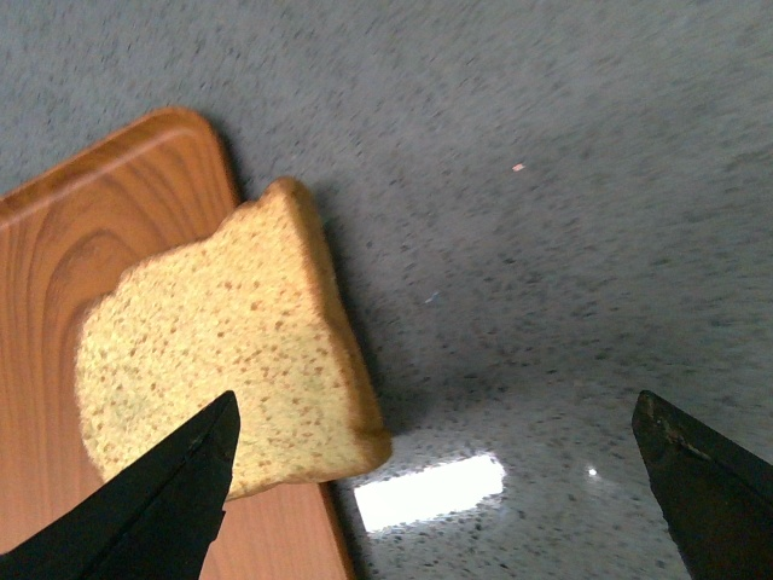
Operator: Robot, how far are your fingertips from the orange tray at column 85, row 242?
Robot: 0.227 meters in a straight line.
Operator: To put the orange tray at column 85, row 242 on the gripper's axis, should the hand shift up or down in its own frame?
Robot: Move down.
